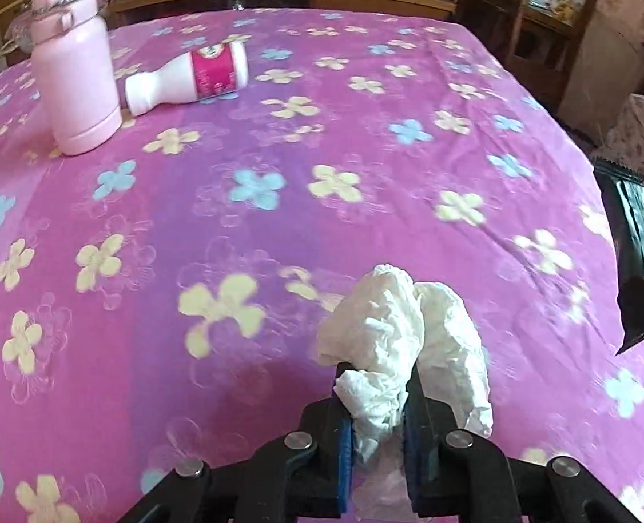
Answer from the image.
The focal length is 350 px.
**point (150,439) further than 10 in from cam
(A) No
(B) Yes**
A

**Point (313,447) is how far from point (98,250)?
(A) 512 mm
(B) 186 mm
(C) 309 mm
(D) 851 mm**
B

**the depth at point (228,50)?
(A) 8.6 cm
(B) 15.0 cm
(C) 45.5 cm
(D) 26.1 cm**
D

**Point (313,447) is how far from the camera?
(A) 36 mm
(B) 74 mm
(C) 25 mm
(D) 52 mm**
B

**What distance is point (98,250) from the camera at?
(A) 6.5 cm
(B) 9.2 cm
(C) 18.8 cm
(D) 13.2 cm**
C

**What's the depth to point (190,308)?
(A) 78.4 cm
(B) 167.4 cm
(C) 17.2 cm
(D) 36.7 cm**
C

